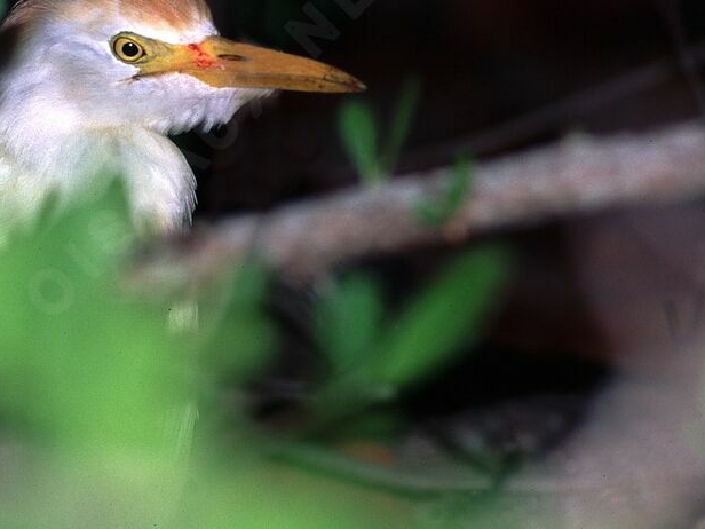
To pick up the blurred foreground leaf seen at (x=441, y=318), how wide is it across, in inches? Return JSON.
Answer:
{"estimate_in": 0.7}
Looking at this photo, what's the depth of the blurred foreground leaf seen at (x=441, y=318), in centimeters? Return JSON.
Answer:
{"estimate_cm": 43.1}
